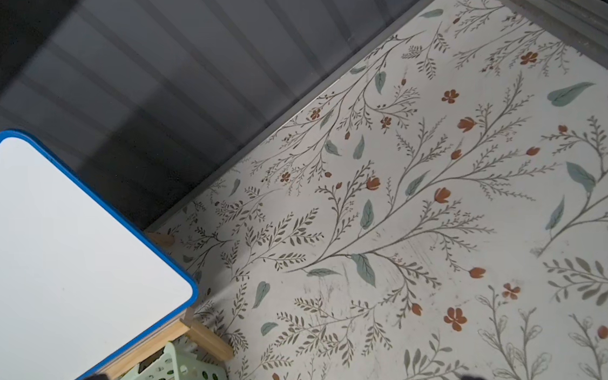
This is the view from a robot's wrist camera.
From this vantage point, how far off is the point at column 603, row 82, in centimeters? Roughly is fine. 33 centimeters.
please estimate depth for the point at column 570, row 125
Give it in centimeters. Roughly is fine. 32 centimeters.
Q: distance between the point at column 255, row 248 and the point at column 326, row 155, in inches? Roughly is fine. 6 inches.
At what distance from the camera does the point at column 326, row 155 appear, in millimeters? 467 millimeters.
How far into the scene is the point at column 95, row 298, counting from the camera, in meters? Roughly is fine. 0.32 meters.
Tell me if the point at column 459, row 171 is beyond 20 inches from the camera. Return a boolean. False
